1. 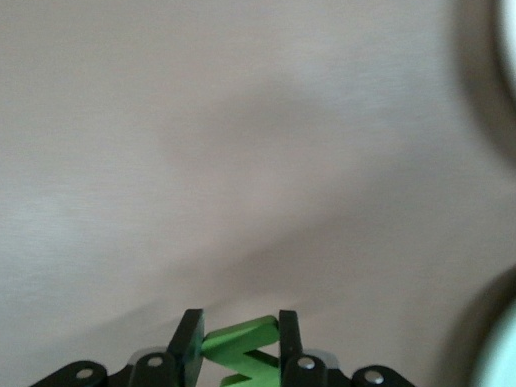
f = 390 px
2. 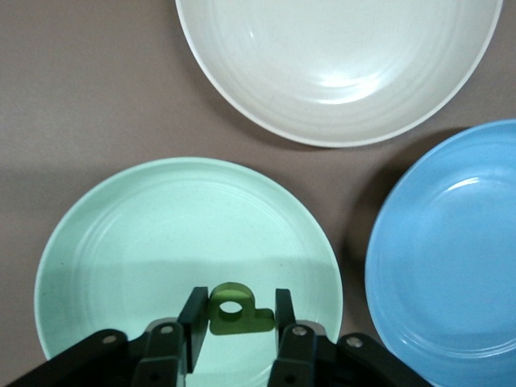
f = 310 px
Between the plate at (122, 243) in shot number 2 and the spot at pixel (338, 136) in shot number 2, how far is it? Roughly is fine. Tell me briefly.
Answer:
The distance is about 6 inches.
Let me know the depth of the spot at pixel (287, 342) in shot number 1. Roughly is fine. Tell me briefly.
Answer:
Roughly 5 inches.
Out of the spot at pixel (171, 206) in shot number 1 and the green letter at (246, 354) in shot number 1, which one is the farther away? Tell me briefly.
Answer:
The spot at pixel (171, 206) in shot number 1, I'd say.
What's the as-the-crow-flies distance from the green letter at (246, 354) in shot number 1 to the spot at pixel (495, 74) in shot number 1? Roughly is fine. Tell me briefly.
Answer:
It comes to 8 inches.
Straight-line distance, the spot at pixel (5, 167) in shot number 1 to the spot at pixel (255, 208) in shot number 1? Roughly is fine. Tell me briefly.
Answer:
Around 5 inches.
